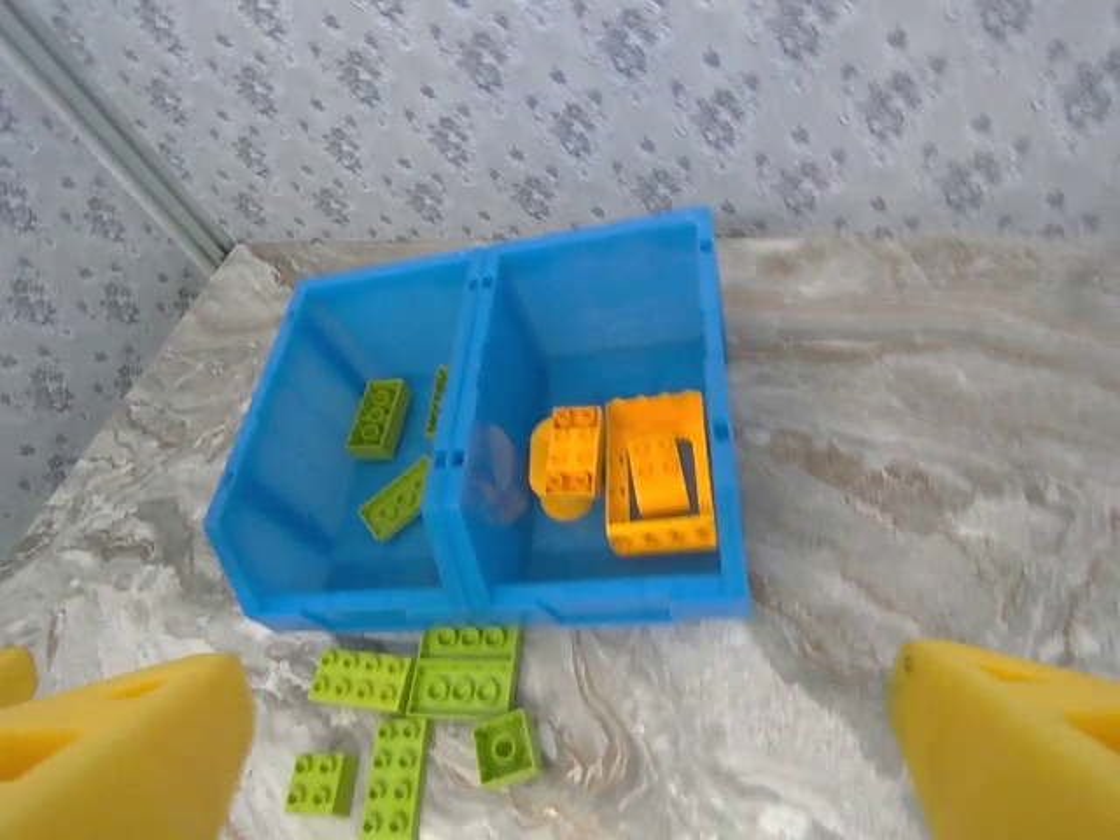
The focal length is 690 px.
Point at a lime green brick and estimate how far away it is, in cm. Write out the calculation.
Position in the image: (321, 791)
Opposite edges: (290, 783), (353, 786)
Apparent size = √((353 - 290)² + (786 - 783)²) = 63 px
Actual size ≈ 3.6 cm
Distance = focal length × actual size / apparent size = 690 × 3.6 / 63 = 39.4 cm
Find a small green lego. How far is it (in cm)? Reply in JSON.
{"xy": [375, 436], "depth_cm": 52.0}
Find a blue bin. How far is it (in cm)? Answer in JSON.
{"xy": [592, 315], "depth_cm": 50.3}
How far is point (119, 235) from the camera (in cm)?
72.2
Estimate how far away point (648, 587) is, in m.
0.36
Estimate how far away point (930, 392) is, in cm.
44.2
